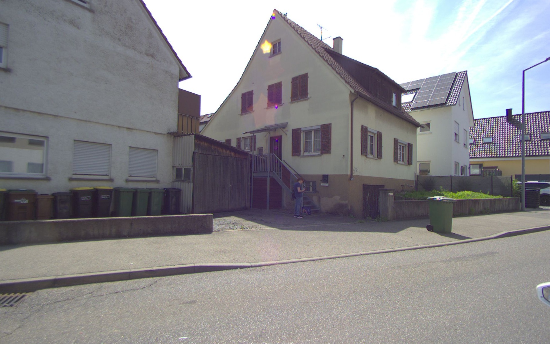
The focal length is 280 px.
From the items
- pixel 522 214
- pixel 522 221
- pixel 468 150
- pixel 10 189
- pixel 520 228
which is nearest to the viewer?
pixel 10 189

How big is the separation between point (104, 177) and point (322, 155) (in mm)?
8975

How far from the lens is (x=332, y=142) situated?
1281 centimetres

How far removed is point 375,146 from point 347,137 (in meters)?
2.93

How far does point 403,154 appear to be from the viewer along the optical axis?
17.9 metres

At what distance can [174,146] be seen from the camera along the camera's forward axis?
12.6 metres

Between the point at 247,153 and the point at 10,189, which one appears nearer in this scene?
the point at 10,189

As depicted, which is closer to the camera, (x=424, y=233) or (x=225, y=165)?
(x=424, y=233)

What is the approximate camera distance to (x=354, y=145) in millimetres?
12810

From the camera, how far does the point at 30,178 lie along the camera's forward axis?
346 inches

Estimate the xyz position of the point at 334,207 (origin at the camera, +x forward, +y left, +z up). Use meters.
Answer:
(12.68, -2.56, -1.42)

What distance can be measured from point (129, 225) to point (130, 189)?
413cm

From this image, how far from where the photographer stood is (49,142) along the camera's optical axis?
9084mm

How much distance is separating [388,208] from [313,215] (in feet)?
10.1

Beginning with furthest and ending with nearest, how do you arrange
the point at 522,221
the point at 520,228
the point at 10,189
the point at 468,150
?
1. the point at 468,150
2. the point at 522,221
3. the point at 520,228
4. the point at 10,189

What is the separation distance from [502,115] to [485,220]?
27718 millimetres

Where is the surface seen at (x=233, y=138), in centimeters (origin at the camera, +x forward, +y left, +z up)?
(1761, 269, 217)

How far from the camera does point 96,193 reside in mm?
9591

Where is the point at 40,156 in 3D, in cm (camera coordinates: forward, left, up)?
(918, 770, 53)

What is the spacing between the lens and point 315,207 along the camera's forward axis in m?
13.1

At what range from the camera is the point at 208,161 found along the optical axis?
41.4ft

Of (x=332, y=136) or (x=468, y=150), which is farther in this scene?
(x=468, y=150)

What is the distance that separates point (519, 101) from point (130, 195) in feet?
66.1
